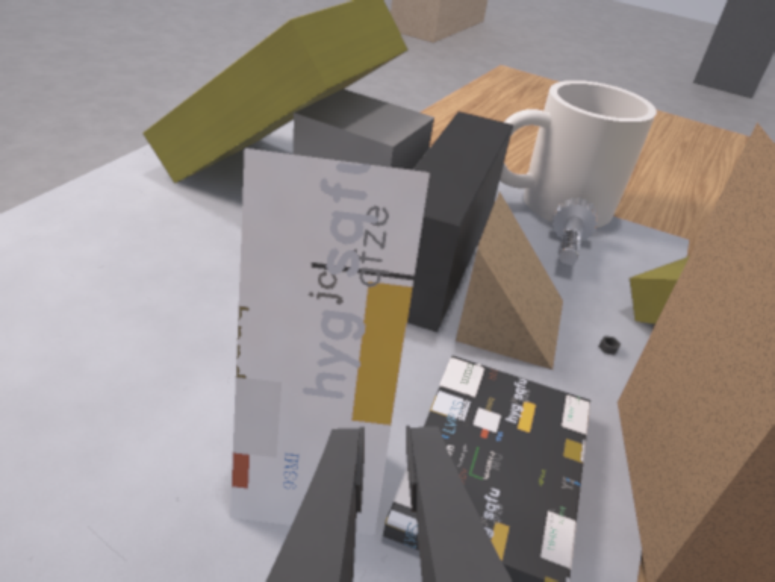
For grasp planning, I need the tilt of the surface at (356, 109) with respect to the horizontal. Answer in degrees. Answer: around 0 deg
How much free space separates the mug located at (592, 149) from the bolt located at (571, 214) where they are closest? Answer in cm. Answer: around 0.9 cm
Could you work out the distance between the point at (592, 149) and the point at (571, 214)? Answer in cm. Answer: around 4.3 cm
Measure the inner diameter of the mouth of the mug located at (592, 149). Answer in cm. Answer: around 6.1 cm
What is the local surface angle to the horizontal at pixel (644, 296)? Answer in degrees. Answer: around 90 deg
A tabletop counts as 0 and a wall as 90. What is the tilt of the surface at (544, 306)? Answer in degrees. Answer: around 49 deg
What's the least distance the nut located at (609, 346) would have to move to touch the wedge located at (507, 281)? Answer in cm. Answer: around 2.2 cm
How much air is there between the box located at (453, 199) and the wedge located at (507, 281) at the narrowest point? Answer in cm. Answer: around 0.8 cm
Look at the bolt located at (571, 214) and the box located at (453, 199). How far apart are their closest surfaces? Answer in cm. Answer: around 4.1 cm
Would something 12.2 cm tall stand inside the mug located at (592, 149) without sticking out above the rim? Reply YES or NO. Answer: NO
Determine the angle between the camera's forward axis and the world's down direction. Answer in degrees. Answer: around 52 deg
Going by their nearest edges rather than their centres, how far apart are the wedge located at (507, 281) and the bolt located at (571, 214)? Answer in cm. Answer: around 2.6 cm
